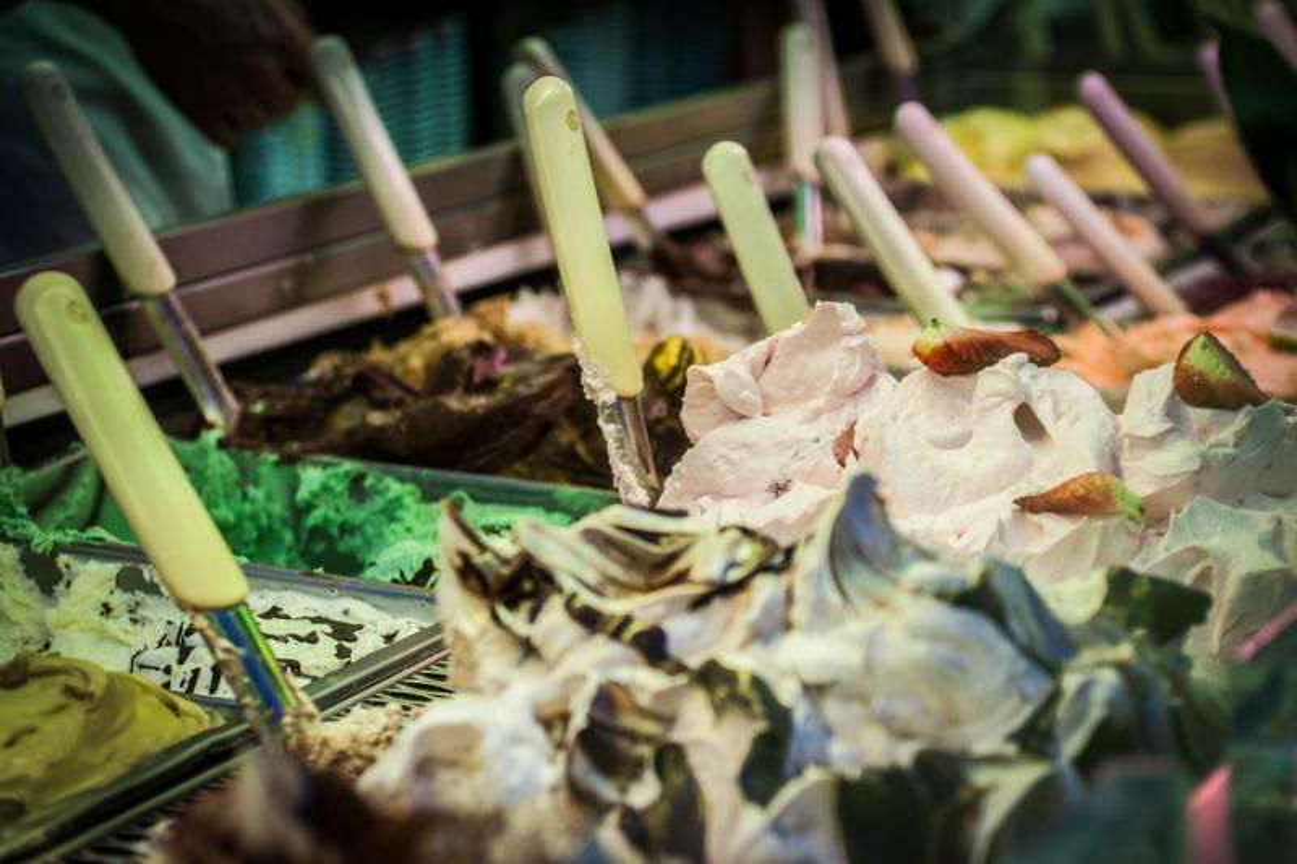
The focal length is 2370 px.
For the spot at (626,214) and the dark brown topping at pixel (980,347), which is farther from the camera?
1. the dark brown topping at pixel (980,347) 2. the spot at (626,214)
2
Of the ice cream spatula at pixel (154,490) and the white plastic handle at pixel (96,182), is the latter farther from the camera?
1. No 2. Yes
2
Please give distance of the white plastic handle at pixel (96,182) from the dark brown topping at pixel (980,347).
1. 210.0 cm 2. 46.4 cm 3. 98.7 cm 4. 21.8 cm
2
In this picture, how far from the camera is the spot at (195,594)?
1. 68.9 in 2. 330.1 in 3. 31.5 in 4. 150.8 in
3
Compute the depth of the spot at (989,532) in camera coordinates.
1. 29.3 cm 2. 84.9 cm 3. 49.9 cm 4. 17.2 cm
2
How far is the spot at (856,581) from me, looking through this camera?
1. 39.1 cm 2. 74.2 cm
2
